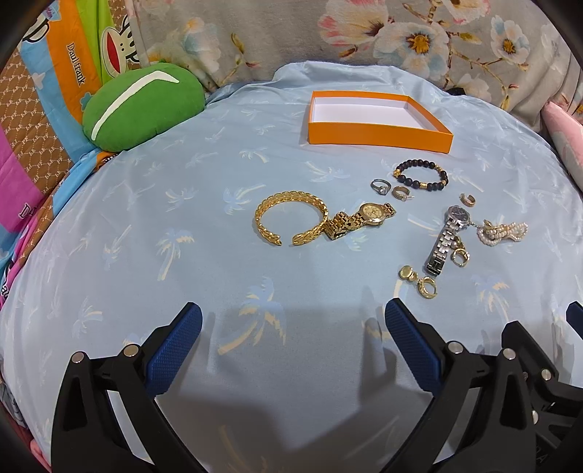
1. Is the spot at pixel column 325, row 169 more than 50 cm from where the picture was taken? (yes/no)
no
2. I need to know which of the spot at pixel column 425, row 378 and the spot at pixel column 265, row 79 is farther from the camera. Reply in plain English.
The spot at pixel column 265, row 79 is more distant.
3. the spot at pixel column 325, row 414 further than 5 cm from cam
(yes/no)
yes
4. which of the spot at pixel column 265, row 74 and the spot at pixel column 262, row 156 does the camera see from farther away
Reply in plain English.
The spot at pixel column 265, row 74, I'd say.
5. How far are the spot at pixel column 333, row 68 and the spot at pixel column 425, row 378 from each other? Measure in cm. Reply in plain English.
I get 59.3 cm.
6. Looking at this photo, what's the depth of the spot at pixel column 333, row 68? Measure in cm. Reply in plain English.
Close to 42.7 cm.
